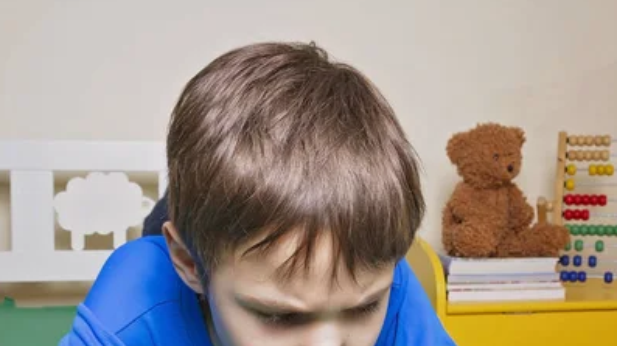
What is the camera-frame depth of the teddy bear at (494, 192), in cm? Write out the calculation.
Opposite edges: (503, 124), (503, 257)
Real size parallel to the image plane ≈ 29.4 cm
Apparent size = 257 − 124 = 133 px
Focal length ≈ 940 px
Depth = focal length × real size ÷ apparent size = 940 × 29.4 ÷ 133 = 207.8 cm
